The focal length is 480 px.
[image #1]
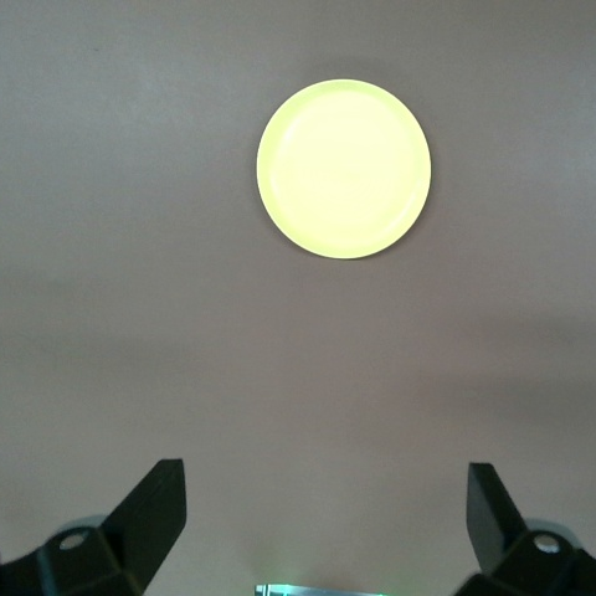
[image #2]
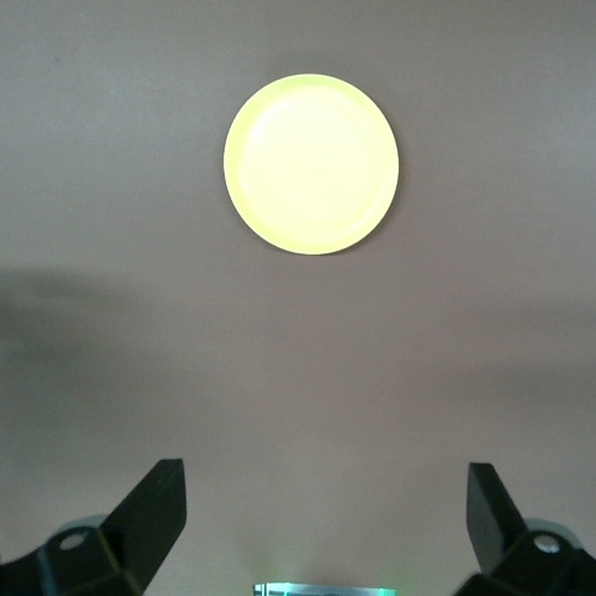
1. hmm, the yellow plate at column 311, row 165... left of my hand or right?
Left.
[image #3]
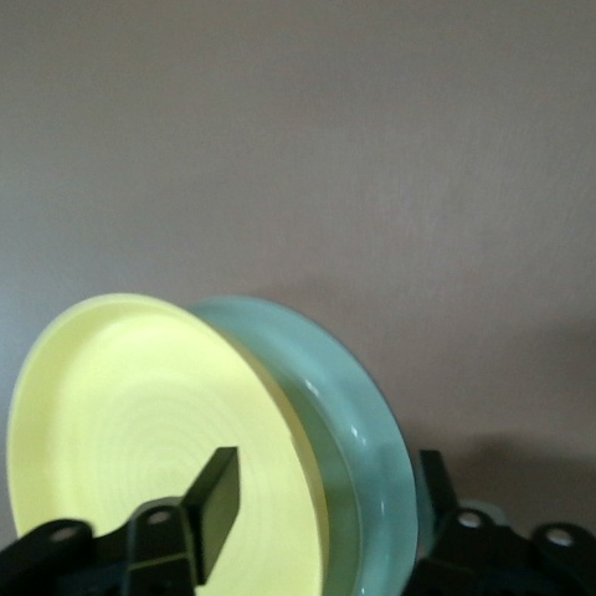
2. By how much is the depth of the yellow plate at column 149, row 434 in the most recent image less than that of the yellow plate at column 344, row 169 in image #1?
28.6cm.
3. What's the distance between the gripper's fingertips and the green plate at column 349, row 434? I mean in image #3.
3.9cm.
